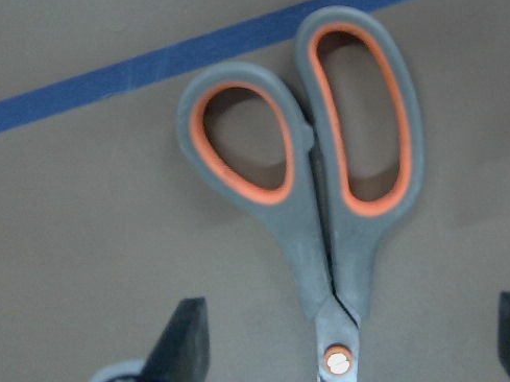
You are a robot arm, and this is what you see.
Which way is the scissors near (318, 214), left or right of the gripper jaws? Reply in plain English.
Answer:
Compared with the jaws, the scissors near (318, 214) is off to the left.
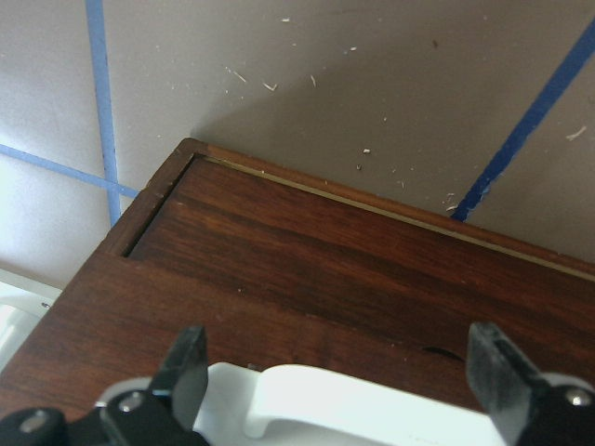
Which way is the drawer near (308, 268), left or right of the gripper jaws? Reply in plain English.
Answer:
Compared with the jaws, the drawer near (308, 268) is off to the left.
